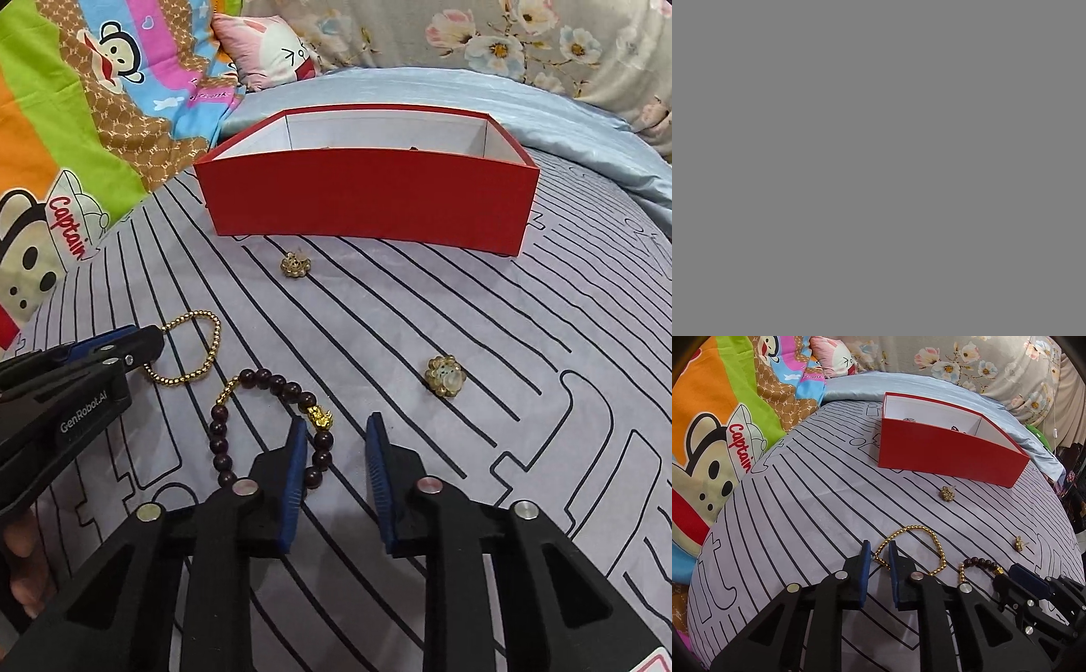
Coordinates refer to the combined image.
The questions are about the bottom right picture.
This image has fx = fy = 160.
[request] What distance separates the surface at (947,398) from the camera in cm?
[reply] approximately 47 cm
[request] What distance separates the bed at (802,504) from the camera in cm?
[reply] approximately 15 cm
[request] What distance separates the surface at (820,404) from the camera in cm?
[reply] approximately 39 cm
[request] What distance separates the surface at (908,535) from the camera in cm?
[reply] approximately 14 cm
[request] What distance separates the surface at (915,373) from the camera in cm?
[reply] approximately 87 cm
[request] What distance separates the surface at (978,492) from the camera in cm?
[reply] approximately 18 cm
